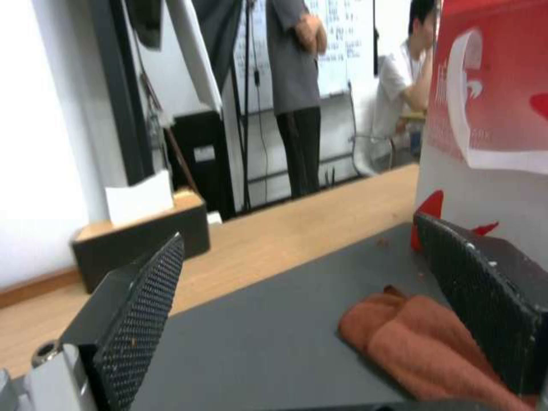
Q: How far away from the viewer does the spot at (45, 203) sit (cm)?
A: 53.4
Q: Depth check: which is nearer the camera, the spot at (325, 311) or the spot at (197, 247)?
A: spot at (325, 311)
Q: Let me know whether the spot at (31, 163) is farther from the camera than 100 cm. Answer yes or no.
A: no
Q: The spot at (31, 163) to the spot at (325, 311), how far (cm)?
A: 56.6
